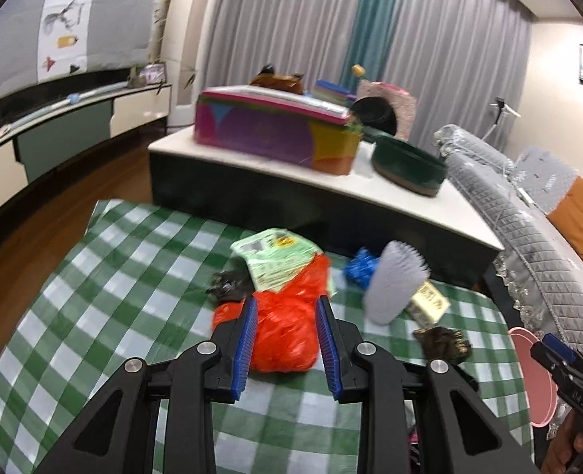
Operator: Check whether the distance from the camera to the red bag at <287, 335> is below 0.38 metres. Answer yes or no.
Robot: yes
Operator: How far does the camera sit from the spot at pixel <434, 90>? A rough figure will do.
Robot: Depth: 1.59 metres.
Operator: Has the spot at pixel <224, 43> got more than 3 metres of space between it and the camera? Answer yes or no.
Robot: no
